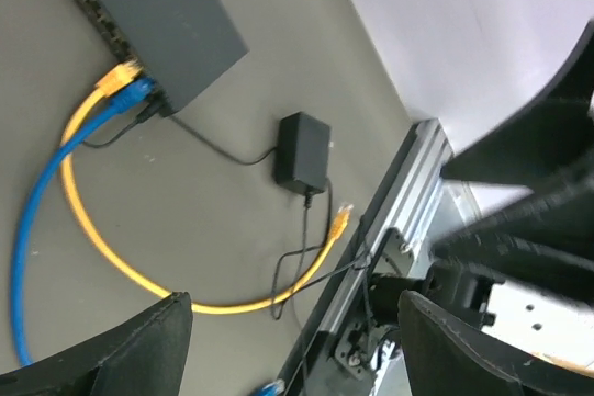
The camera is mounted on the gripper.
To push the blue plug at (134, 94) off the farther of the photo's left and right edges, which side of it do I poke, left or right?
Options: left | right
left
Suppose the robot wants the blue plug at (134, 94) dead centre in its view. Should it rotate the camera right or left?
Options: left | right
left
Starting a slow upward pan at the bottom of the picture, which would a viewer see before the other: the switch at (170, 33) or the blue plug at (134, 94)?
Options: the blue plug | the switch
the blue plug
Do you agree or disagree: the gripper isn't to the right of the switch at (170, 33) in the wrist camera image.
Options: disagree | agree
disagree
